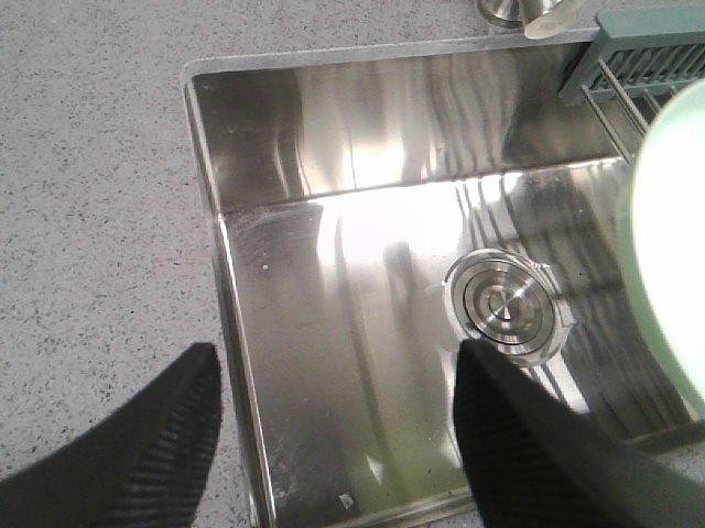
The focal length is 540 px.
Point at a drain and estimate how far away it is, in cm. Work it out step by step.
Pixel: (502, 299)
Opposite edges: (446, 277), (566, 329)
Size in pixels = sqrt((566 - 446)^2 + (329 - 277)^2) = 131 px
Actual size ≈ 13.7 cm
Distance from the camera = focal length * actual size / size in pixels = 540 * 13.7 / 131 = 56.5 cm
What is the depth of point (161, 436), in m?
0.080
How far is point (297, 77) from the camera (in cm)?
45.5
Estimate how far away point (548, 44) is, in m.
0.504
